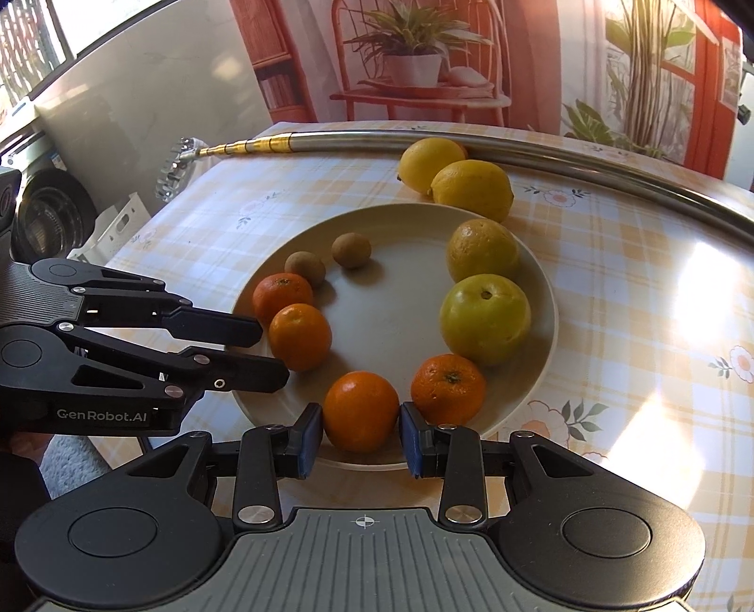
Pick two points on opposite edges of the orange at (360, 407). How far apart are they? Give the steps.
Real size ≈ 3.3 cm
Opposite edges: (360, 371), (360, 452)
Size in the image = 452 - 371 = 81 px
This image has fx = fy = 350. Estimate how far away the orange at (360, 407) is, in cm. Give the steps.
Depth = focal length · real size / size in the image = 350 · 3.3 / 81 = 14.3 cm
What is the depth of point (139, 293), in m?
0.165
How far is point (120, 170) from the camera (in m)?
1.081
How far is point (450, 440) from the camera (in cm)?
9.4
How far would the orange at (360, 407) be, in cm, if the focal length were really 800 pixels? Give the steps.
Depth = focal length · real size / size in the image = 800 · 3.3 / 81 = 32.6 cm
